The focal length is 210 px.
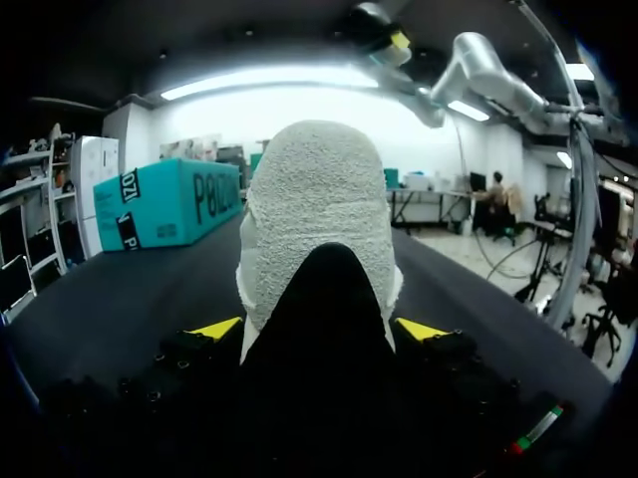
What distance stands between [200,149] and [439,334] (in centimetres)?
359.9

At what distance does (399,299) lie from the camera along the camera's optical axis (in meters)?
0.17

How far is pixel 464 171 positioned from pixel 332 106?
278.6cm

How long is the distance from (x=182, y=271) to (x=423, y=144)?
12.769 feet

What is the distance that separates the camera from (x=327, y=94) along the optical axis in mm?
2716

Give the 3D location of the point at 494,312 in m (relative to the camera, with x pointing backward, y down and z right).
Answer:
(-0.130, 0.059, 0.153)

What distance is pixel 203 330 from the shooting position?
0.266ft

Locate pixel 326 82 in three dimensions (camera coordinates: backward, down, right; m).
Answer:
(-2.648, -2.607, 0.105)

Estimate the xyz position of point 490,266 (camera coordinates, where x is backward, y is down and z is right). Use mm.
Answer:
(-1897, 263, 2043)

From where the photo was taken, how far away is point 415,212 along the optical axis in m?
3.40

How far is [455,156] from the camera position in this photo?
317.4 centimetres

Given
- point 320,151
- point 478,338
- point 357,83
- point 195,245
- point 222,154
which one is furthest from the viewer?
point 357,83

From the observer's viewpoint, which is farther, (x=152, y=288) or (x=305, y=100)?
(x=305, y=100)

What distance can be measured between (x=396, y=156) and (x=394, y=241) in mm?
3301

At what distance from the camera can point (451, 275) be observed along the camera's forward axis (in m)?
0.20

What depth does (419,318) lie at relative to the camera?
141mm

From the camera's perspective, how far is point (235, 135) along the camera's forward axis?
273.1cm

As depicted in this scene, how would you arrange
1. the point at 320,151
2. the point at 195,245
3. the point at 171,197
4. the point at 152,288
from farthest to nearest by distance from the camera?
the point at 195,245, the point at 171,197, the point at 152,288, the point at 320,151

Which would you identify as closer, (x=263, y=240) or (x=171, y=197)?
(x=263, y=240)

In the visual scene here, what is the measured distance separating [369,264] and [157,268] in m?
0.29

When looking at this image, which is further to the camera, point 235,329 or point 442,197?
point 442,197

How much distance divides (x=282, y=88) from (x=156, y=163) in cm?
330.4

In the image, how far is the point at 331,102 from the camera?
2.76 m
